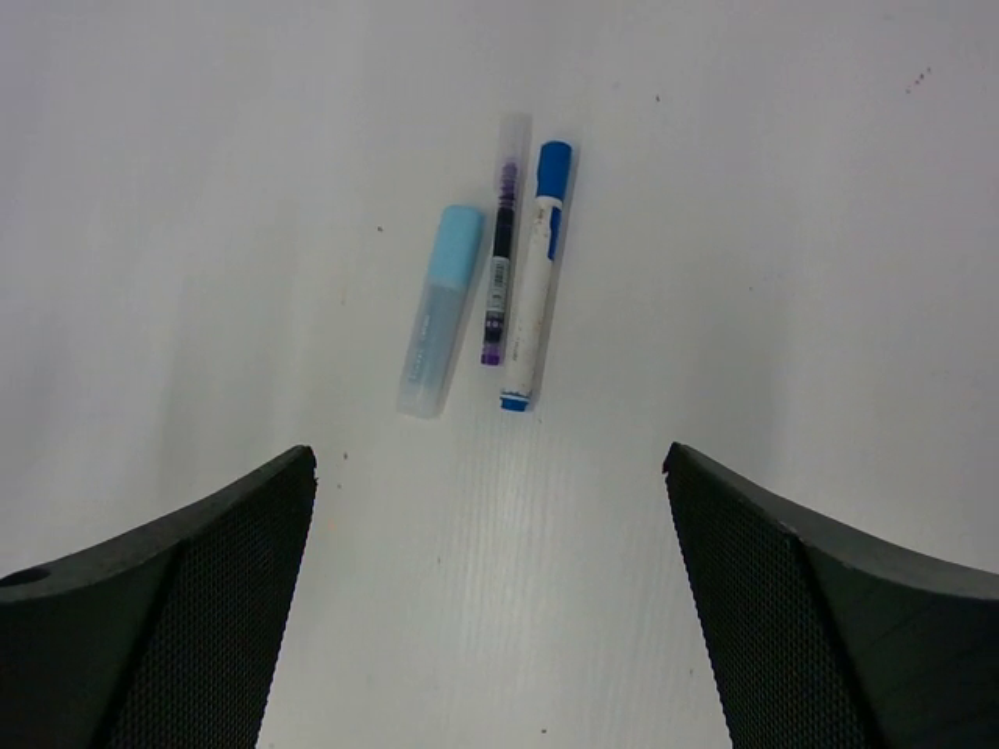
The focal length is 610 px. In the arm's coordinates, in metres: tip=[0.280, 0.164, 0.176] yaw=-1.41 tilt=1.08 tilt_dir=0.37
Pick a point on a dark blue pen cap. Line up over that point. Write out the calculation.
Dark blue pen cap: pixel (556, 155)
Going straight down, the gripper lands at: (615, 472)
Gap right in the image ≈ -0.021 m
Gap up in the image ≈ 0.163 m
Image right, in the arm's axes = (cos(yaw), sin(yaw)) = (cos(-1.41), sin(-1.41)) = (0.160, -0.987)
Image up, in the arm's axes = (-sin(yaw), cos(yaw)) = (0.987, 0.160)
Move = gap right × image right + gap up × image up = -0.021 × (0.160, -0.987) + 0.163 × (0.987, 0.160) = (0.158, 0.047) m
Target = tip + move = (0.280, 0.164) + (0.158, 0.047) = (0.438, 0.211) m
Length of the move = √(0.158² + 0.047²) = 0.165 m
Lined up already (within 0.02 m)? 0.165 ≥ 0.02, so no
